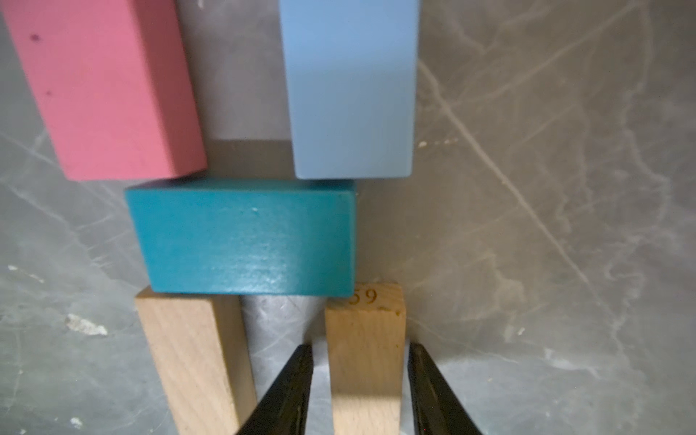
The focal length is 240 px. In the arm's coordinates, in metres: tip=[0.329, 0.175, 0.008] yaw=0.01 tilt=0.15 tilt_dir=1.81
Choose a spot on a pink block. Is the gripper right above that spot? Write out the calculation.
Pink block: at (105, 87)
Spot straight below the gripper: (356, 358)
Offset right in the image ≈ -0.057 m
Offset up in the image ≈ 0.087 m
Image right, in the arm's axes = (cos(yaw), sin(yaw)) = (cos(0.01), sin(0.01)) = (1.000, 0.010)
Image up, in the arm's axes = (-sin(yaw), cos(yaw)) = (-0.010, 1.000)
Move = offset right · image right + offset up · image up = -0.057 · (1.000, 0.010) + 0.087 · (-0.010, 1.000) = (-0.058, 0.086) m
Goal = tip + move = (0.329, 0.175) + (-0.058, 0.086) = (0.271, 0.261) m
Length of the move = √((-0.058)² + 0.086²) = 0.104 m
Lined up (within 0.02 m)? 0.104 ≥ 0.02, so no
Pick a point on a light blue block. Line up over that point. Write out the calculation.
Light blue block: at (352, 87)
Spot straight below the gripper: (356, 358)
Offset right in the image ≈ -0.002 m
Offset up in the image ≈ 0.087 m
Image right, in the arm's axes = (cos(yaw), sin(yaw)) = (cos(0.01), sin(0.01)) = (1.000, 0.010)
Image up, in the arm's axes = (-sin(yaw), cos(yaw)) = (-0.010, 1.000)
Move = offset right · image right + offset up · image up = -0.002 · (1.000, 0.010) + 0.087 · (-0.010, 1.000) = (-0.003, 0.087) m
Goal = tip + move = (0.329, 0.175) + (-0.003, 0.087) = (0.326, 0.262) m
Length of the move = √((-0.003)² + 0.087²) = 0.087 m
Lined up already (within 0.02 m)? 0.087 ≥ 0.02, so no
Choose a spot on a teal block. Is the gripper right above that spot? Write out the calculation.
Teal block: at (244, 237)
Spot straight below the gripper: (356, 358)
Offset right in the image ≈ -0.031 m
Offset up in the image ≈ 0.052 m
Image right, in the arm's axes = (cos(yaw), sin(yaw)) = (cos(0.01), sin(0.01)) = (1.000, 0.010)
Image up, in the arm's axes = (-sin(yaw), cos(yaw)) = (-0.010, 1.000)
Move = offset right · image right + offset up · image up = -0.031 · (1.000, 0.010) + 0.052 · (-0.010, 1.000) = (-0.032, 0.052) m
Goal = tip + move = (0.329, 0.175) + (-0.032, 0.052) = (0.297, 0.227) m
Length of the move = √((-0.032)² + 0.052²) = 0.061 m
Lined up (within 0.02 m)? 0.061 ≥ 0.02, so no
